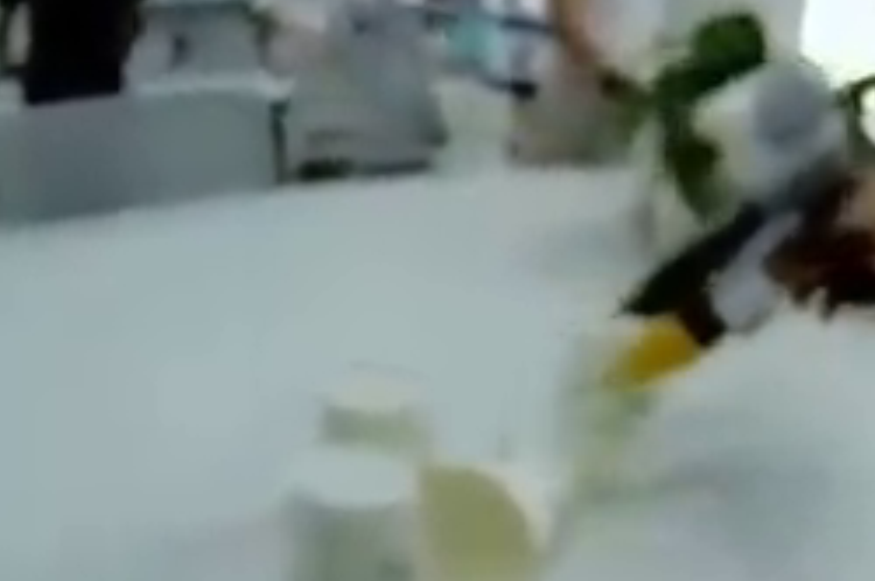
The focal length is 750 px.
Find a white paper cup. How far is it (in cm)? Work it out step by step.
Pixel: (355, 516)
Edges: (292, 546), (418, 546)
Apparent span = 418 - 292 = 126 px
Physical span ≈ 5.2 cm
Distance = focal length × physical span / apparent span = 750 × 5.2 / 126 = 31.0 cm
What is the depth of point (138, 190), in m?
1.018
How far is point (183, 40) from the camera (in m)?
4.347
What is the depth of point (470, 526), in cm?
33.3
